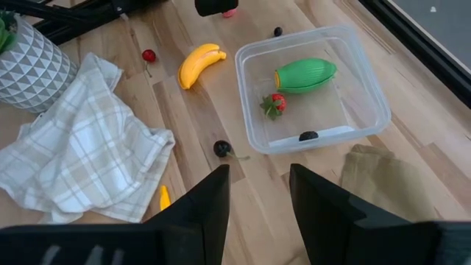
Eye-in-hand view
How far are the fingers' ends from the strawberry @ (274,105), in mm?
The strawberry @ (274,105) is 244 millimetres away.
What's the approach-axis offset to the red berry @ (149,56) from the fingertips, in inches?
14.5 inches along the approach axis.
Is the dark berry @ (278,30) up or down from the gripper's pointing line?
Move the gripper up.
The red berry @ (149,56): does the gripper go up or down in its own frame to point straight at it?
It's up in the gripper's frame.
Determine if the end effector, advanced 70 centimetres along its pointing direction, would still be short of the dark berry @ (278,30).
No
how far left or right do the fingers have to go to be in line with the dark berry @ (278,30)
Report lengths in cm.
It comes to 5.7 centimetres to the right.
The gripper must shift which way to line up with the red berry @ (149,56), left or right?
It's left for the red berry @ (149,56).
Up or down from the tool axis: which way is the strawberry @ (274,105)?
The gripper should go down.
